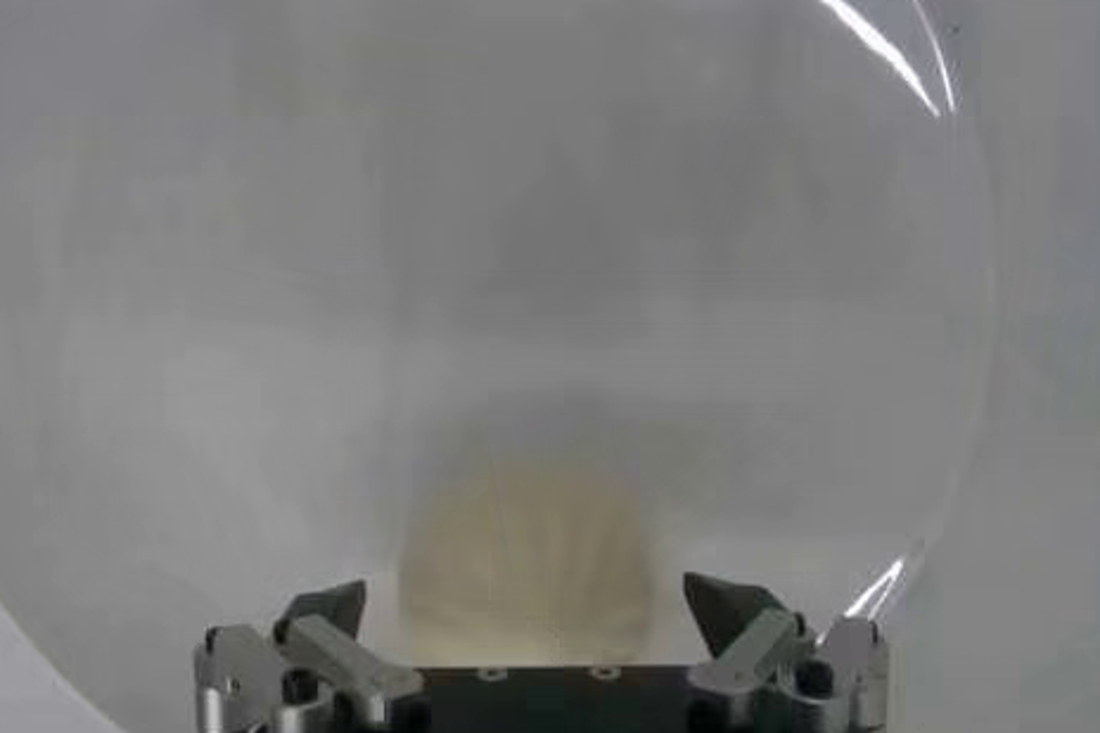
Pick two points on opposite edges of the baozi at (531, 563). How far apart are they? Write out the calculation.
Actual size: about 8.2 cm
Endpoints: (401, 563), (653, 563)
Size in pixels = 653 - 401 = 252 px
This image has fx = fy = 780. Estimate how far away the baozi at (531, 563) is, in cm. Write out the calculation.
Depth = focal length * actual size / size in pixels = 780 * 8.2 / 252 = 25.4 cm
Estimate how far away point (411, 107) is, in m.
0.231
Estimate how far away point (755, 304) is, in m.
0.253
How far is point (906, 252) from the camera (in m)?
0.242
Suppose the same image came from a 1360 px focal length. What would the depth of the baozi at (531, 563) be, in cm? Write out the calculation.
Depth = focal length * actual size / size in pixels = 1360 * 8.2 / 252 = 44.3 cm
